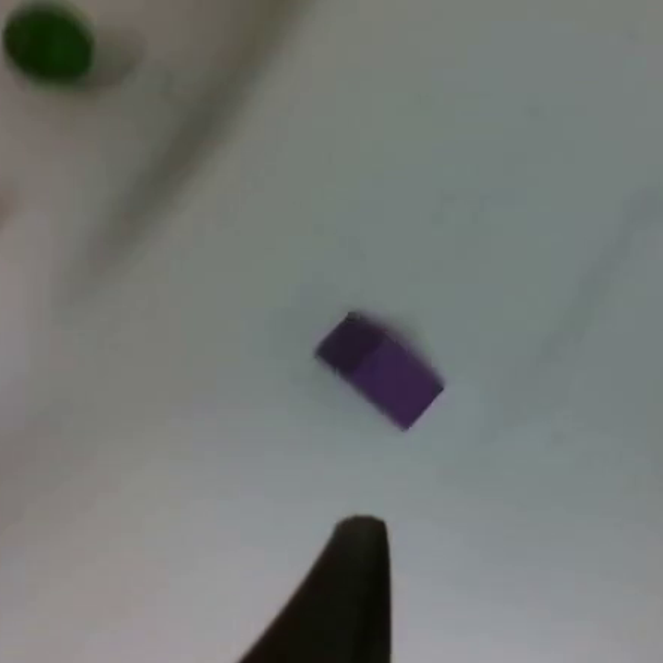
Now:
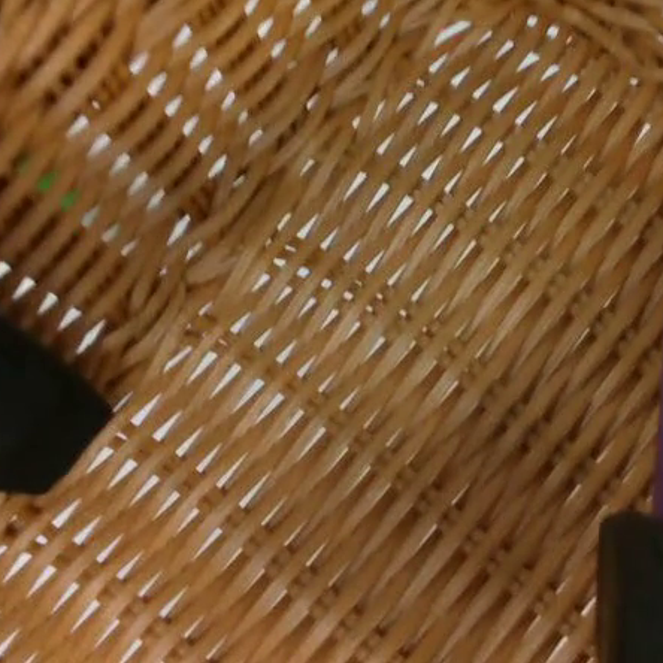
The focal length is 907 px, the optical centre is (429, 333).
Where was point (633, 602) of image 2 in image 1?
on the gripper
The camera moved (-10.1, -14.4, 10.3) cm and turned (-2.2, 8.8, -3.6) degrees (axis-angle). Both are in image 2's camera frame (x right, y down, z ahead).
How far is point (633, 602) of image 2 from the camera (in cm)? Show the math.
In image 1: it moves with the camera, so can't triangulate
Estimated depth ~ 9.1 cm
